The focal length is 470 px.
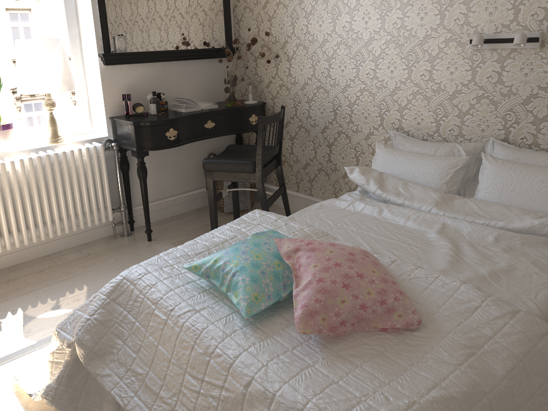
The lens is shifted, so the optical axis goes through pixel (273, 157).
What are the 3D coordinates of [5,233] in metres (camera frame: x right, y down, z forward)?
(-1.54, 0.43, 2.71)

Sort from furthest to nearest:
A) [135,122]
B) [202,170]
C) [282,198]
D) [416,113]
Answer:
[202,170], [282,198], [135,122], [416,113]

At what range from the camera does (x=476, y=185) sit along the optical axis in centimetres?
234

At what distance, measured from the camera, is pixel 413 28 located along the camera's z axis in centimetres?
261

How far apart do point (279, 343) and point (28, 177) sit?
7.21ft

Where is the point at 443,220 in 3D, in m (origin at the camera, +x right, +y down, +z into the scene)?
(0.70, 0.26, 1.96)

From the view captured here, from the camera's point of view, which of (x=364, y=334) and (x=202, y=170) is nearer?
(x=364, y=334)

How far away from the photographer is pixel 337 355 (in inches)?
46.5

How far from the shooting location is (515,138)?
232cm

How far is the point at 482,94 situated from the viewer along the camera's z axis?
2400 millimetres

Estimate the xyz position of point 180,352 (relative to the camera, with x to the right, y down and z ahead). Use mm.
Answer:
(-270, 558, 1356)

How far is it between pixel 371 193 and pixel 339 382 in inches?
55.9

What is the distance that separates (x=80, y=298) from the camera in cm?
249

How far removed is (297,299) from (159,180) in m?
2.43

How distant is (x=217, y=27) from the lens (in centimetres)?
365

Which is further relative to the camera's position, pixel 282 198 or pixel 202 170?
pixel 202 170

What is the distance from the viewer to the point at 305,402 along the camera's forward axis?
3.41 feet

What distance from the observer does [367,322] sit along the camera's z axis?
1271 millimetres

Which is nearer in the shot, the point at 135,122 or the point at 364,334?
the point at 364,334

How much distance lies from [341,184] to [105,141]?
163 centimetres

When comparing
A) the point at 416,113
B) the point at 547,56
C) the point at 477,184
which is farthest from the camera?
the point at 416,113

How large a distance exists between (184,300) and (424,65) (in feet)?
6.07

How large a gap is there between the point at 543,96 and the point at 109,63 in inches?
99.4
